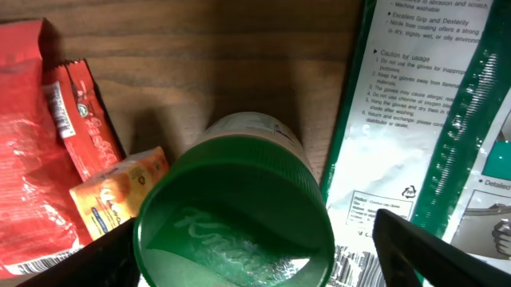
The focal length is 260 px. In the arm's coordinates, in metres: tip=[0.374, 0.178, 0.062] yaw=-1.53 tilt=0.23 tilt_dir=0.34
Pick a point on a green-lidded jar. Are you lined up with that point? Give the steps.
Green-lidded jar: at (235, 215)
Spot straight below the gripper: (252, 237)
Gap right in the picture ~ -0.004 m
Gap up in the picture ~ 0.017 m
Picture right, in the arm's axes = (cos(yaw), sin(yaw)) = (cos(-1.53), sin(-1.53)) = (0.041, -0.999)
Picture up, in the arm's axes = (-sin(yaw), cos(yaw)) = (0.999, 0.041)
Move = gap right * picture right + gap up * picture up = -0.004 * (0.041, -0.999) + 0.017 * (0.999, 0.041) = (0.017, 0.005) m
Goal = tip + move = (0.374, 0.178) + (0.017, 0.005) = (0.391, 0.183) m
Distance to move = sqrt(0.017**2 + 0.005**2) = 0.018 m
Lined up (within 0.02 m)? 0.018 < 0.02, so yes
